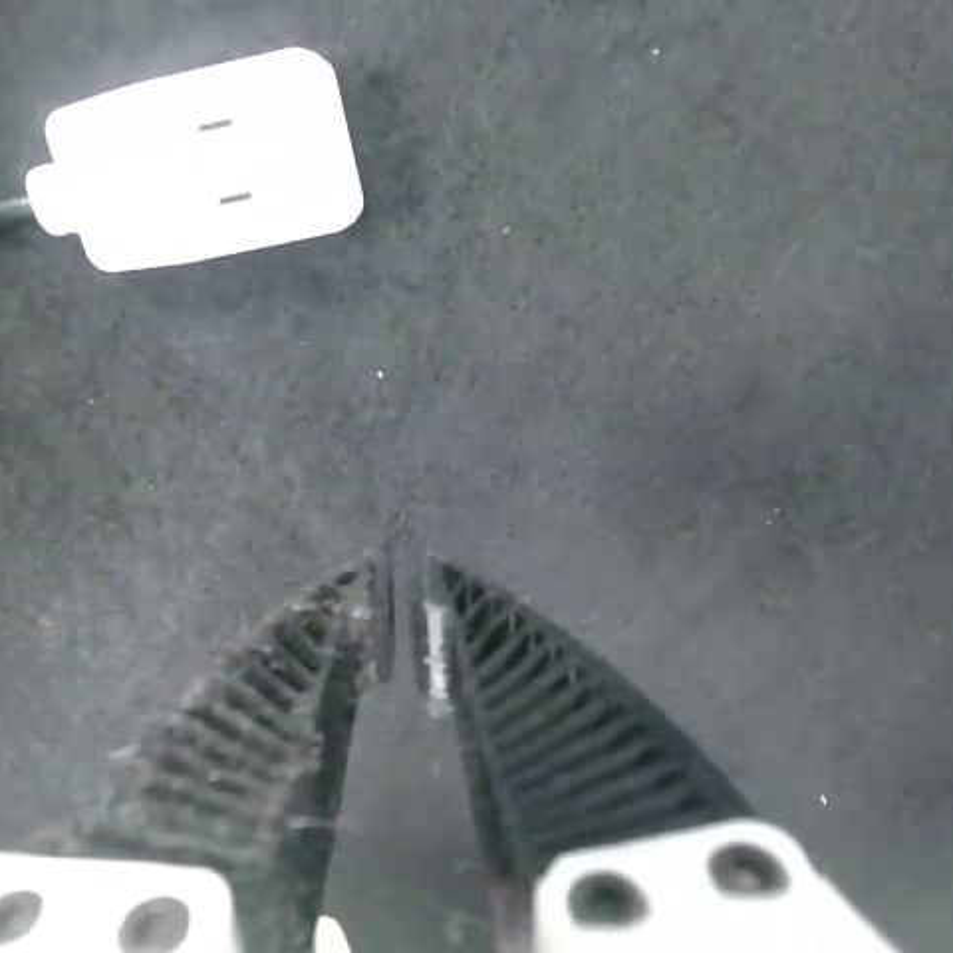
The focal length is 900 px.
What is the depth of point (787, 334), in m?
0.189
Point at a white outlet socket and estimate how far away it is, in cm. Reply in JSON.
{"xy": [199, 157], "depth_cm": 15.5}
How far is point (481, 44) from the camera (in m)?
0.169
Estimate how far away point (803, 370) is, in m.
0.191
